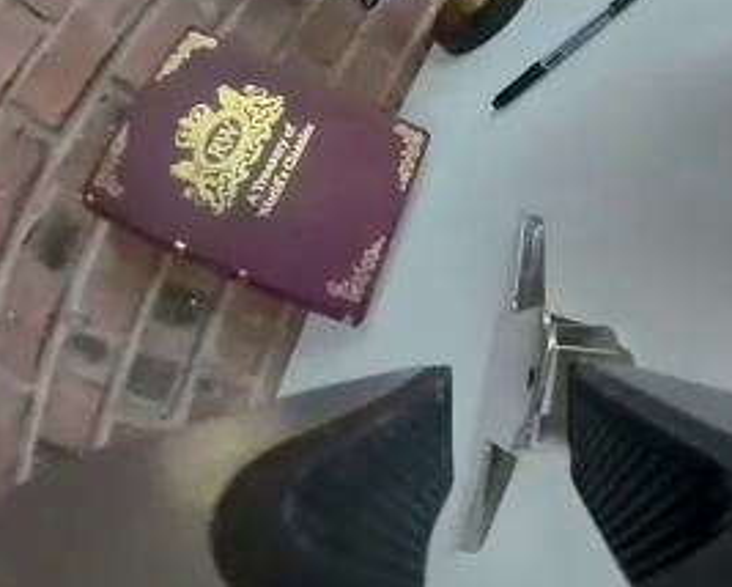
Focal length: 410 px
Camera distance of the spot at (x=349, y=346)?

Around 33.8 centimeters.

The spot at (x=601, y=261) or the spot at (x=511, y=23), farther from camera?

The spot at (x=511, y=23).

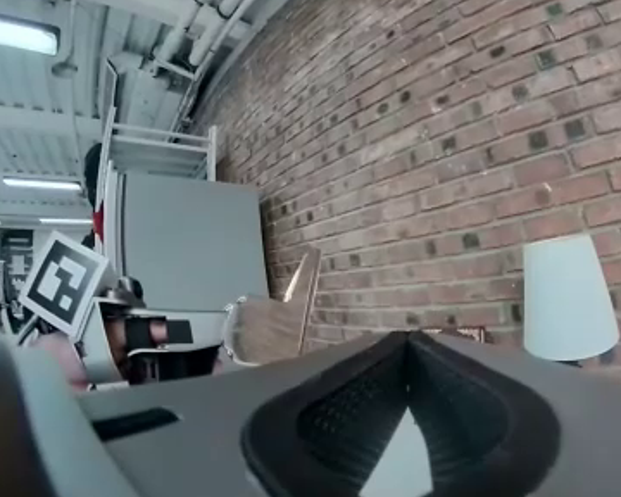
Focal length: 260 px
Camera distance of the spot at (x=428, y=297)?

Around 59.8 centimeters.

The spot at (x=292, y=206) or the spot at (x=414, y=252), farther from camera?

The spot at (x=292, y=206).

